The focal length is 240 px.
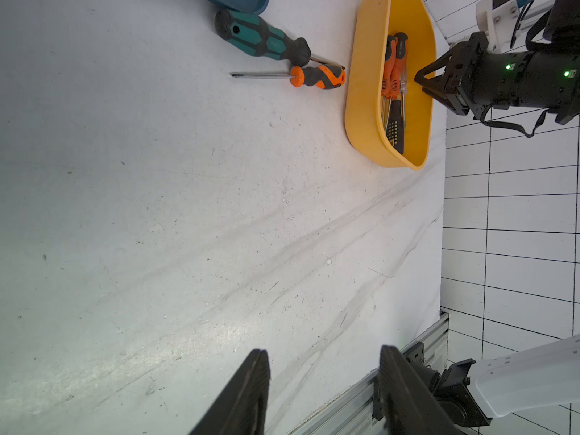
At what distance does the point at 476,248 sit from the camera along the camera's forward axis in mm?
619

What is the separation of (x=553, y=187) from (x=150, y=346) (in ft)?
2.61

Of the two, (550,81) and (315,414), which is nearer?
(550,81)

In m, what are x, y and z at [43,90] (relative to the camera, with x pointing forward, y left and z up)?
(0.163, 0.144, 0.070)

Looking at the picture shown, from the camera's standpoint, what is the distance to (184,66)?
0.21 metres

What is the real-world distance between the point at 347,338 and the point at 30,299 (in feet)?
1.11

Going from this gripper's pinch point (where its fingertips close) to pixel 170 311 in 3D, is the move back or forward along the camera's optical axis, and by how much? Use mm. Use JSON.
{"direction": "forward", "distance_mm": 116}

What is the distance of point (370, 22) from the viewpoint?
0.31m

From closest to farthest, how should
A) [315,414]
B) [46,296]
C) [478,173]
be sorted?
[46,296]
[315,414]
[478,173]

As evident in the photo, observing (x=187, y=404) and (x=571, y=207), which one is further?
(x=571, y=207)

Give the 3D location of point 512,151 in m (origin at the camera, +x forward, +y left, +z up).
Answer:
(0.562, -0.567, 0.159)

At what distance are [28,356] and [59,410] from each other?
39 millimetres

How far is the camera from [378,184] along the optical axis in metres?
0.41

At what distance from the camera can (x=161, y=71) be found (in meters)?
0.20

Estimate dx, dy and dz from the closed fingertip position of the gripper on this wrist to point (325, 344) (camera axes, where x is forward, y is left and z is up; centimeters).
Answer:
(23.9, -4.0, -11.4)

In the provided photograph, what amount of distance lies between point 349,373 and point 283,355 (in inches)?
6.00

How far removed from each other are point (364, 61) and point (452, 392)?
0.48m

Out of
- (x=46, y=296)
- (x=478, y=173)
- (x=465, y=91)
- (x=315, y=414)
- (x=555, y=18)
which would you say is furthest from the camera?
(x=478, y=173)

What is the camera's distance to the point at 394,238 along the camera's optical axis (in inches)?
17.90

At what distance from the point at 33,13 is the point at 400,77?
420 mm

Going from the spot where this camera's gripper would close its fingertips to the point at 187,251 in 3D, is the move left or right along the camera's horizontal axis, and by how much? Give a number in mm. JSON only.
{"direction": "left", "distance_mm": 96}

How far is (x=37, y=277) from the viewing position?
6.47 inches

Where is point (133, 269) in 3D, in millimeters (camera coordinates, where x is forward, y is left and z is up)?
(194, 112, -36)

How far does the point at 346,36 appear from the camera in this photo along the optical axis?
34.1 centimetres

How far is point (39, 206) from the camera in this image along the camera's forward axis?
6.44 inches

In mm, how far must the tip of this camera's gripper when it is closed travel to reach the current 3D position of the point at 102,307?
164
